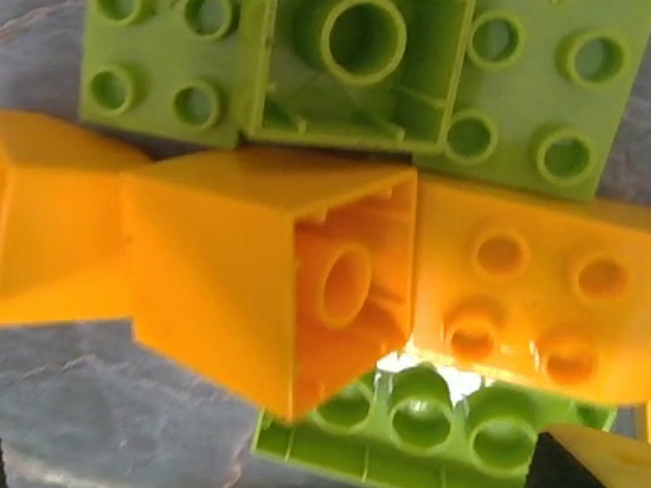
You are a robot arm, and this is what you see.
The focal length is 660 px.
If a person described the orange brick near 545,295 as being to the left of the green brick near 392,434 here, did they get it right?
no
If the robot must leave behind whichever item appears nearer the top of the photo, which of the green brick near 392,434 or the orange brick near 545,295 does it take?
the green brick
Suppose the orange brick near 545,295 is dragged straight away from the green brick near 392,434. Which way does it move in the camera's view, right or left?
right
